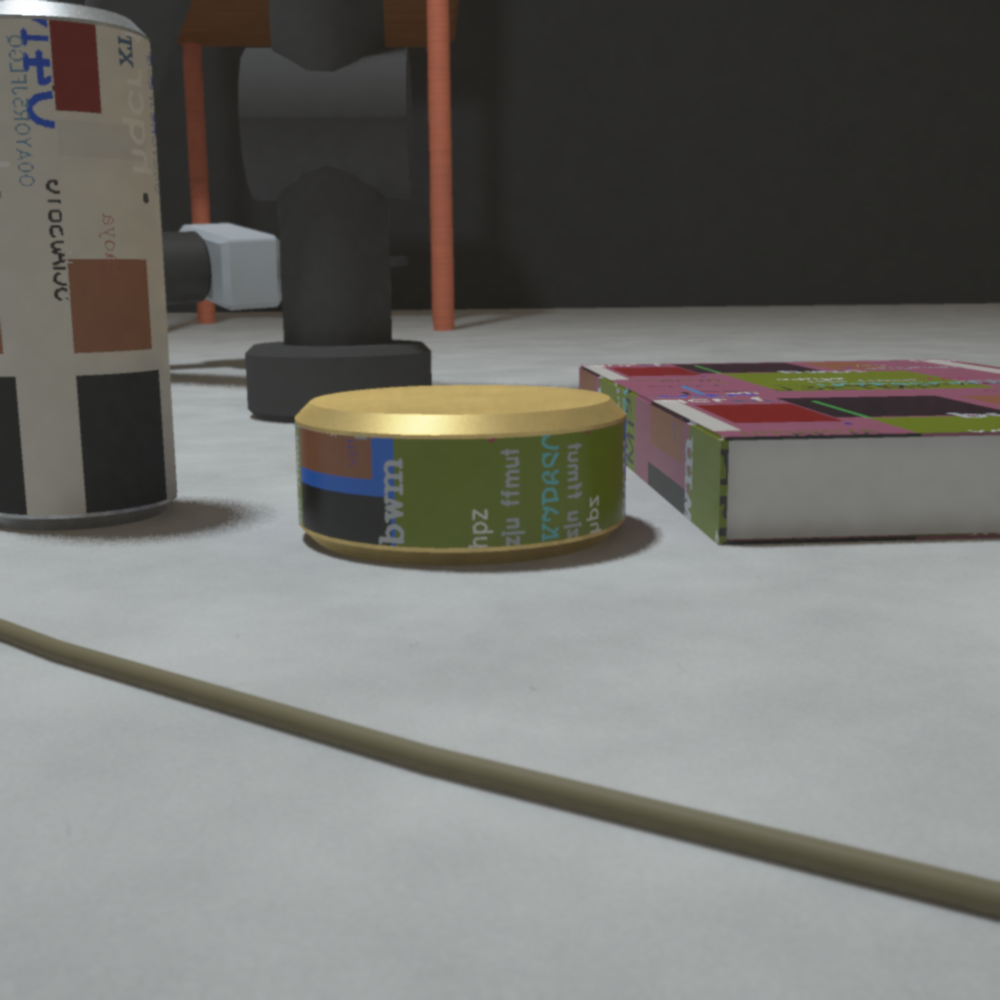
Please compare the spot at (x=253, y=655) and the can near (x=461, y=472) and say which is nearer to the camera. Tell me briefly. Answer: Should be the spot at (x=253, y=655).
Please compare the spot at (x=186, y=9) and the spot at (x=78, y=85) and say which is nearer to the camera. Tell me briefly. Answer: Should be the spot at (x=78, y=85).
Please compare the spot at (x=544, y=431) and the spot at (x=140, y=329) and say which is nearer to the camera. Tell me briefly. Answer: Should be the spot at (x=544, y=431).
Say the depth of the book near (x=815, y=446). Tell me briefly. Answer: Around 28.9 centimetres.
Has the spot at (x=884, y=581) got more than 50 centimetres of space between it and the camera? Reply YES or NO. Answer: NO
